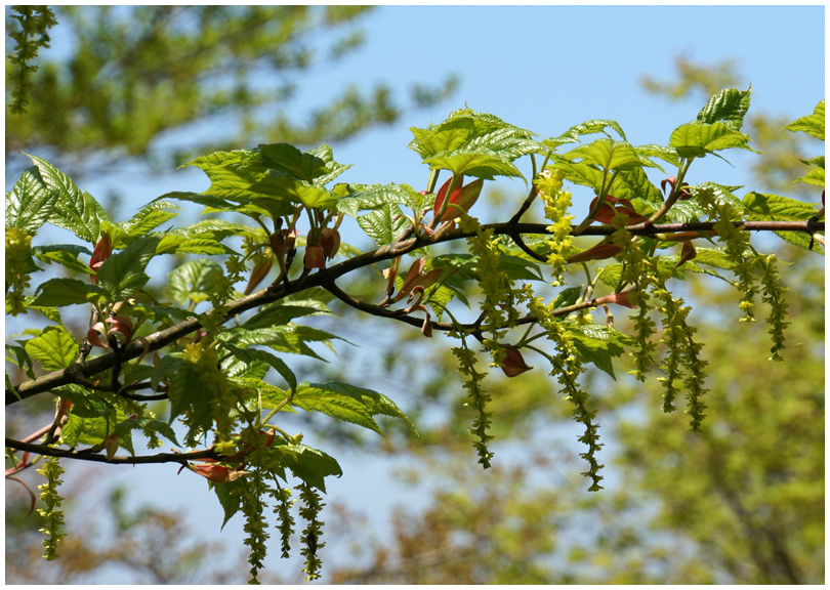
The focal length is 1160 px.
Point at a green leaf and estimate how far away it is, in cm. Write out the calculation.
Pixel: (279, 338)
Edges: (216, 335), (341, 339)
Apparent size = sqrt((341 - 216)^2 + (339 - 335)^2) = 125 px
Real size ≈ 6.0 cm
Distance = focal length * real size / apparent size = 1160 * 6.0 / 125 = 55.7 cm
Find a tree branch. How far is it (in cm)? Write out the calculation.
Pixel: (332, 277)
Edges: (6, 393), (824, 227)
Apparent size = sqrt((824 - 6)^2 + (393 - 227)^2) = 835 px
Real size ≈ 42.2 cm
Distance = focal length * real size / apparent size = 1160 * 42.2 / 835 = 58.6 cm
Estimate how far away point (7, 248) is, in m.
0.54
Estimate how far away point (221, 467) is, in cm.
60.8
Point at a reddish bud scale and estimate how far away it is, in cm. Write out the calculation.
Pixel: (615, 209)
Edges: (590, 206), (648, 218)
Apparent size = sqrt((648 - 590)^2 + (218 - 206)^2) = 59 px
Real size ≈ 2.9 cm
Distance = focal length * real size / apparent size = 1160 * 2.9 / 59 = 57.0 cm
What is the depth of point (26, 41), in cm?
59.4
